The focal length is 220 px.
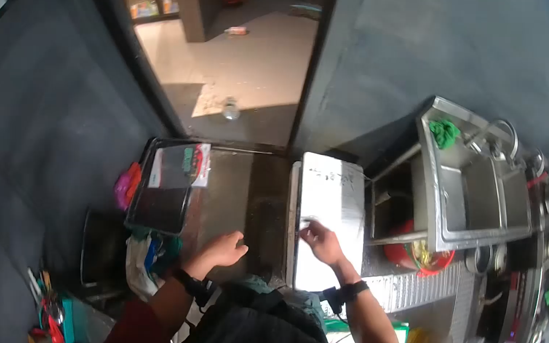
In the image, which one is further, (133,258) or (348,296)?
(133,258)

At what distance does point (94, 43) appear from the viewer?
2.290ft

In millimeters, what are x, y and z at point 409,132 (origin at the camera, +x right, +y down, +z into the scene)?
(720, -209, 1029)

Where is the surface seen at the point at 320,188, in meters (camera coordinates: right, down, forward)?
(0.234, 0.088, 1.125)

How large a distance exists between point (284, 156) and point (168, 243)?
3.124 ft

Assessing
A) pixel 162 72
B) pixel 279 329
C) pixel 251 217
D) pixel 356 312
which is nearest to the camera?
pixel 279 329

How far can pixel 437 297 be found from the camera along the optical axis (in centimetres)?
126.8

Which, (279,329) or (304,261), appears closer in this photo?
(279,329)

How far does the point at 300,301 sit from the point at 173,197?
893 millimetres

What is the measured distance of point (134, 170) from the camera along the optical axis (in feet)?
3.814

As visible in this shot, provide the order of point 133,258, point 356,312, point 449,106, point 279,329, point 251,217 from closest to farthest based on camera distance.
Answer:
point 279,329 < point 356,312 < point 449,106 < point 133,258 < point 251,217

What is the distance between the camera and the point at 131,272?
988 mm

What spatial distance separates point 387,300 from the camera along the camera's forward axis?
127.5 cm

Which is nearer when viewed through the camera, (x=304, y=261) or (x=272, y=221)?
(x=304, y=261)

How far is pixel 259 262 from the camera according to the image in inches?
51.06

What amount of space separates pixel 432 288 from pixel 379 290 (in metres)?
0.586

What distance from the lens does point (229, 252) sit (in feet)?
1.578

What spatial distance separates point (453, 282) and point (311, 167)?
171.5 centimetres

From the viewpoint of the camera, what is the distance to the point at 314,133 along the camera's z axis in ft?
3.790

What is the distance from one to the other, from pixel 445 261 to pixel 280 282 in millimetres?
1103

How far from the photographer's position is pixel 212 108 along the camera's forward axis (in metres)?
1.841

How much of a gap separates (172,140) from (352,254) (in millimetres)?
1291

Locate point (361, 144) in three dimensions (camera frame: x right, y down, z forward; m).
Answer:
(0.506, -0.156, 1.236)
